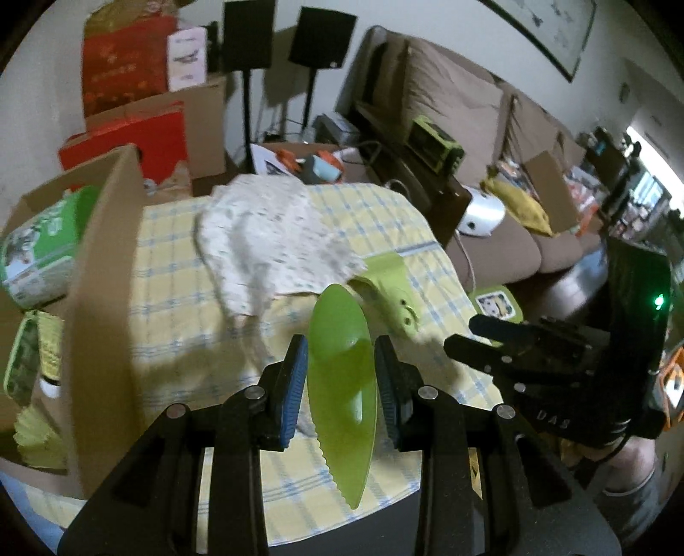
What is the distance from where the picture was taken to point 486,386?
0.758 feet

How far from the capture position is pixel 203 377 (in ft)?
0.618

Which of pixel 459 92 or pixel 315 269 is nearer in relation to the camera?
pixel 315 269

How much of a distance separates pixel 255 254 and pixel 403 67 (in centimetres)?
90.9

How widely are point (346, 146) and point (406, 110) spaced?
24.8 centimetres

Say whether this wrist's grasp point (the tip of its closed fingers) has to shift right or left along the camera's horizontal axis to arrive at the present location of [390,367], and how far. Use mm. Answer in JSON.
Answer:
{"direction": "right", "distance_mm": 19}

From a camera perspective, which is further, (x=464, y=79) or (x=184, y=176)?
(x=464, y=79)

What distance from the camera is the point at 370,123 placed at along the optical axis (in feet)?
2.613

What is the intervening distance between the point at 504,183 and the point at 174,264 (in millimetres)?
1116

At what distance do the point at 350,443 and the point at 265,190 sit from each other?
325 mm

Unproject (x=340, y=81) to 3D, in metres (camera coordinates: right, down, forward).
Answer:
(0.001, -0.803, 0.880)

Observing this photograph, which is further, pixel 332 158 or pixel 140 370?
pixel 332 158

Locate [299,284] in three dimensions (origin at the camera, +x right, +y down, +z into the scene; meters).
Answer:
(-0.037, 0.008, 0.238)

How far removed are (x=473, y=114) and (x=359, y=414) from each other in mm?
1100

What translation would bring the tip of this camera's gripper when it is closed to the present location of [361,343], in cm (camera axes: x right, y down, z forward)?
(1.1, -0.2, -0.4)

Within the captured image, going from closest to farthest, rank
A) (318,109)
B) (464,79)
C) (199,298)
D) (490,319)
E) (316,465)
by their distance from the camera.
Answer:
(316,465) → (490,319) → (199,298) → (464,79) → (318,109)

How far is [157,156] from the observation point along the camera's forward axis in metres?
0.431

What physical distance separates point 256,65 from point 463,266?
30.84 inches

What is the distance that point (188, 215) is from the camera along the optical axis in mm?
293

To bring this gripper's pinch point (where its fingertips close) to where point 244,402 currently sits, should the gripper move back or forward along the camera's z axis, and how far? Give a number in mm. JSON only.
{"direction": "back", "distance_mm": 59}

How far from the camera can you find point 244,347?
214mm

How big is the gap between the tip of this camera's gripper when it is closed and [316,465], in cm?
11.7

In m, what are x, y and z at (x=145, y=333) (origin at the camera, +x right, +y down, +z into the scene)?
(-0.183, 0.055, 0.194)

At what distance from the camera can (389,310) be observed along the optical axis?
0.253m

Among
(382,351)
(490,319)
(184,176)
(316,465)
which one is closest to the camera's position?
(382,351)

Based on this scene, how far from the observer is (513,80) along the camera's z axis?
0.957 meters

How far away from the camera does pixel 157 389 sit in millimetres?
168
